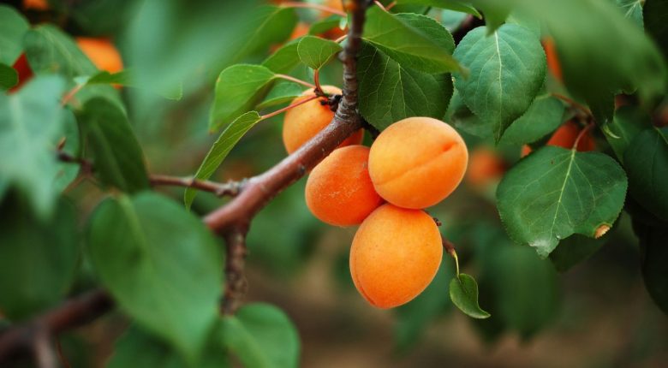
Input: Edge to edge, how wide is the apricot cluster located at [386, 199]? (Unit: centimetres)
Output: 7.8
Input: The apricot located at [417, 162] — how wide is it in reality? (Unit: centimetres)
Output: 4.1
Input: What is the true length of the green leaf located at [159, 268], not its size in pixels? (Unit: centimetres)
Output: 6.4
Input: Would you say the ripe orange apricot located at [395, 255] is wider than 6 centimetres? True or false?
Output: false
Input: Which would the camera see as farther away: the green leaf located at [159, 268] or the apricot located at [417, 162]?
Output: apricot
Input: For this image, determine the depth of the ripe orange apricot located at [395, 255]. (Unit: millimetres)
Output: 423
